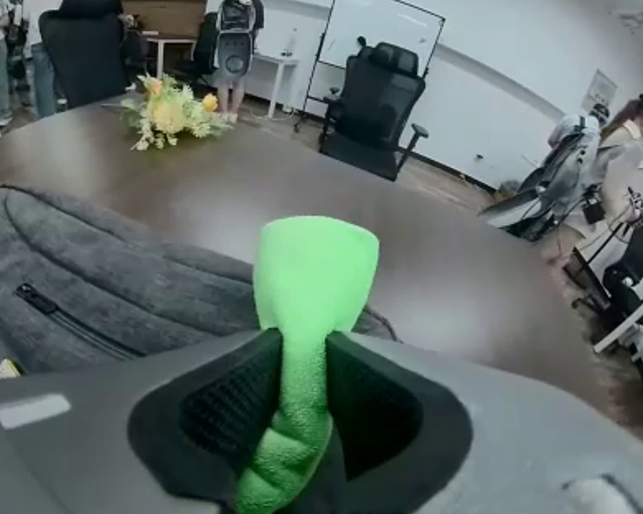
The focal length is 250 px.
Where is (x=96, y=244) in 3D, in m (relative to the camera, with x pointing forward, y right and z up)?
(0.159, -0.181, 0.002)

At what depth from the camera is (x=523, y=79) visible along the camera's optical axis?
6.524 ft

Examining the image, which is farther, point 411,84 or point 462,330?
point 411,84

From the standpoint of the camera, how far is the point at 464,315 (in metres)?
0.30

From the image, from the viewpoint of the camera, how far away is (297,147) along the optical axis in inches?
20.32

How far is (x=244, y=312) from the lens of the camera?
0.15 meters

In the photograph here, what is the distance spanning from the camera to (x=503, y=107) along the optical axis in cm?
230.5

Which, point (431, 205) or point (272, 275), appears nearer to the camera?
point (272, 275)

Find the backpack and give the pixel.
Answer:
[60,277]

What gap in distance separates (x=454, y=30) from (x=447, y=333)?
3251 mm

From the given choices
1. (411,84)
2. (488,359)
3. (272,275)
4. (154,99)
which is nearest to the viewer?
(272,275)

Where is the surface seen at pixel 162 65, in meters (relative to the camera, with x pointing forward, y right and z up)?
(2.331, -2.148, 2.492)

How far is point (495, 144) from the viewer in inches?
103.73

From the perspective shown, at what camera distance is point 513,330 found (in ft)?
1.01

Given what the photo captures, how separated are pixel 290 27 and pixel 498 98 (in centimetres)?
271.2

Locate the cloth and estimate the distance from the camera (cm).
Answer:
(314, 277), 11.3 cm

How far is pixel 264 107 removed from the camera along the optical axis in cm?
289.2

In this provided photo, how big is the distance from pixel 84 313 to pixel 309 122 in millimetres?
3288

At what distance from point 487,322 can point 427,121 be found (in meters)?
3.14
